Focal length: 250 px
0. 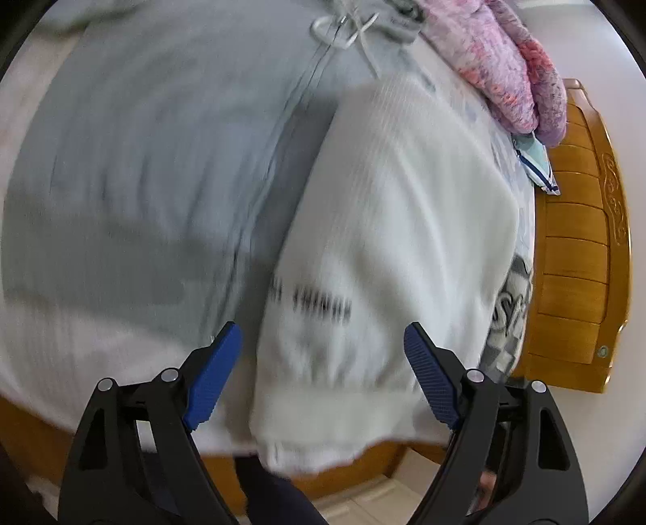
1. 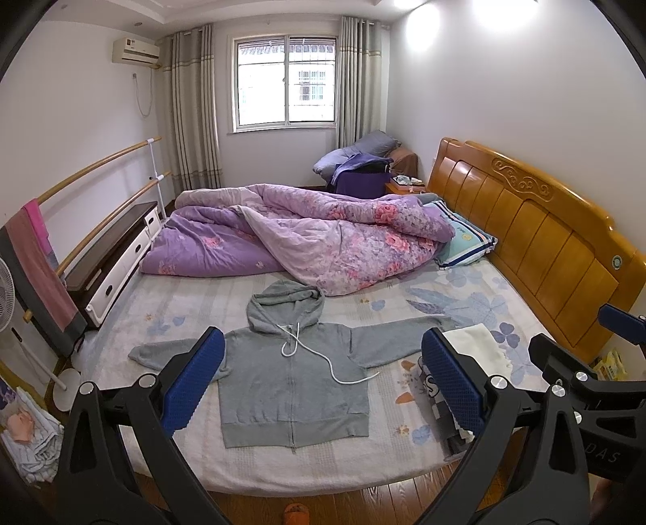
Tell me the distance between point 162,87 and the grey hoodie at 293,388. about 373.0 centimeters
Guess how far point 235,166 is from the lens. about 312.8 centimeters
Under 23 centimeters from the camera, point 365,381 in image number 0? yes
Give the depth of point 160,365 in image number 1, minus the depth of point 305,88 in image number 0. 49.0 centimeters
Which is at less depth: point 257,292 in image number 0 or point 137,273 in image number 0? point 137,273 in image number 0
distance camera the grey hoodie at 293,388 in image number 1 about 68.3 centimeters
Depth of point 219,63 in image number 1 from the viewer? about 226.2 centimeters
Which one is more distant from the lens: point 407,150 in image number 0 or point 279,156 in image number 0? point 279,156 in image number 0
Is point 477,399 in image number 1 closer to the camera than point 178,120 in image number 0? yes
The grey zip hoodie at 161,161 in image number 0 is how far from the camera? about 12.8 centimeters
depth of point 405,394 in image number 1 about 66.5 centimeters
